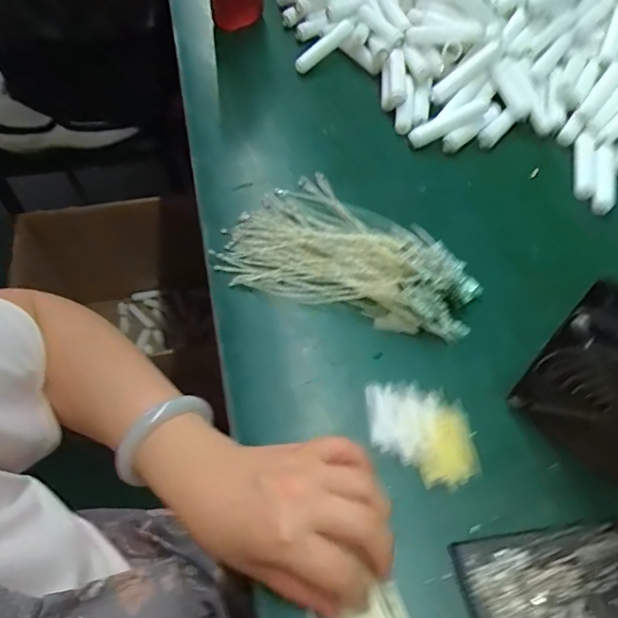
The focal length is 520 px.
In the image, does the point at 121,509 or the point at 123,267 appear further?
the point at 123,267

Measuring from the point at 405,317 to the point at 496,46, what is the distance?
0.37m

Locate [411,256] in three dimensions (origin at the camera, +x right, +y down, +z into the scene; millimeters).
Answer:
(85, -44, 427)

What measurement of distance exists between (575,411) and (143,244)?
112.0 cm

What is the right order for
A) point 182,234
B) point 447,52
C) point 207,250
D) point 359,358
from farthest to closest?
point 182,234 > point 447,52 > point 207,250 > point 359,358

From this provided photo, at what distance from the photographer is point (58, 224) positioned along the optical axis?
3.913ft

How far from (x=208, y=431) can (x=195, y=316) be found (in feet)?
3.34

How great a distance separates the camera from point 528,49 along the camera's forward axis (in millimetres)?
619

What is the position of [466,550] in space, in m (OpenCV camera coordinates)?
(0.100, 0.154, 0.328)

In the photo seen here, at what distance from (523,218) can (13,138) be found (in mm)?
1067

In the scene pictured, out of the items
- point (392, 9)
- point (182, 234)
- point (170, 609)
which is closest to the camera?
point (170, 609)

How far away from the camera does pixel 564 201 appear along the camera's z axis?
0.53 metres

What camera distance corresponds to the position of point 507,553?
1.071ft

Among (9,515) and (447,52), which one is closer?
(9,515)

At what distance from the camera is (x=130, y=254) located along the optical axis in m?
1.30

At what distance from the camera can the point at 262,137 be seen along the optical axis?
0.64 metres

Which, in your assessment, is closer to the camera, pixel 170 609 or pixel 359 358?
pixel 170 609

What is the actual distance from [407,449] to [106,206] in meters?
1.00

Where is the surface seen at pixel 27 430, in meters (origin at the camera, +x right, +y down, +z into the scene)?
(-0.177, 0.076, 0.324)

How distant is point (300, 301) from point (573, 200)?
306 millimetres

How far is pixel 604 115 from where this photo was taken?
1.888 feet

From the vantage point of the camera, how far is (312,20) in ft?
2.35

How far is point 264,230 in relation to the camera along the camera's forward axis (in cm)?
49.1
